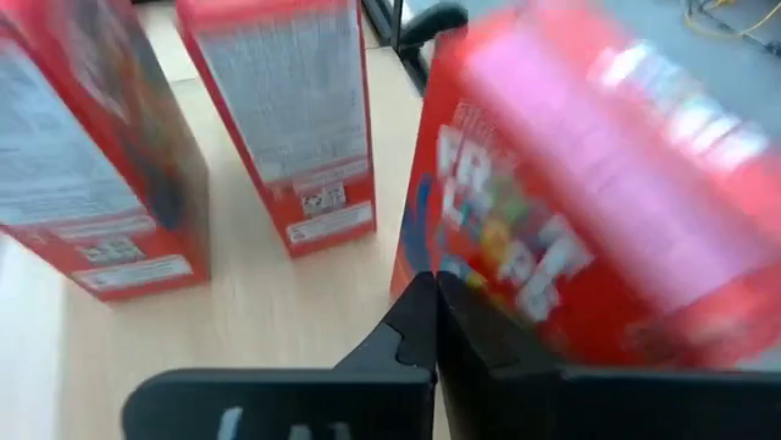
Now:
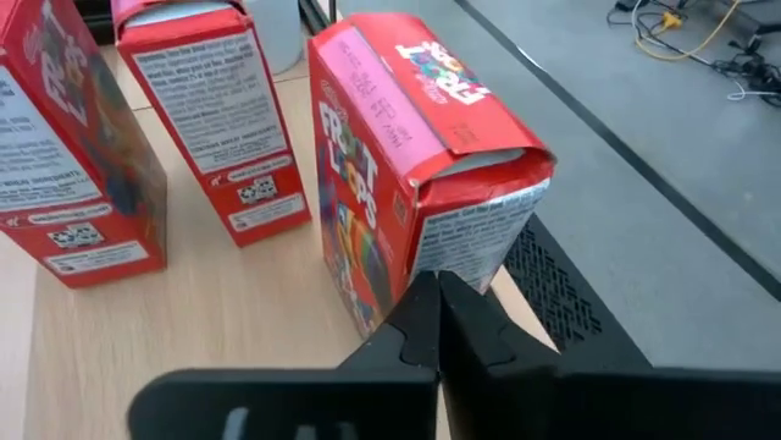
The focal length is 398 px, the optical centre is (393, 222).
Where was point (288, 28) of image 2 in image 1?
out of view
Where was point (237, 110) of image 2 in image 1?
[317, 106]
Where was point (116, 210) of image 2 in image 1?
[158, 223]
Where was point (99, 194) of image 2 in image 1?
[139, 206]
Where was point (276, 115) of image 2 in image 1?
[363, 113]
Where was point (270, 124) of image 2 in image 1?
[353, 123]
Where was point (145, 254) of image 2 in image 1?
[188, 269]
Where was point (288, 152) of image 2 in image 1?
[367, 155]
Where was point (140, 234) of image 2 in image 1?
[184, 247]
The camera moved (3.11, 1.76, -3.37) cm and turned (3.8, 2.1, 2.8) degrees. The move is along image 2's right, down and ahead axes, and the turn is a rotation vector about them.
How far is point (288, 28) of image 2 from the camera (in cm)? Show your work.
Match in image 1: out of view, so can't triangulate
Depth by eye ~ 37.0 cm
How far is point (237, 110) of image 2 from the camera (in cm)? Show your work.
Match in image 1: (317, 106)
Lens distortion: small
Without the rotation = (317, 106) rotated by (-3.8, -2.1, -2.8) degrees = (298, 137)
Parallax in x = 298 - 237 = 61 px
Pixels from centre = 298 - 393 = -95 px
Depth = (focal length * move right - pixels from centre * move ahead) / parallax = (398 * 3.11 - (-95) * (-3.37)) / 61 = (1237.78 - 320.15) / 61 = 917.63 / 61 = 15.0 cm
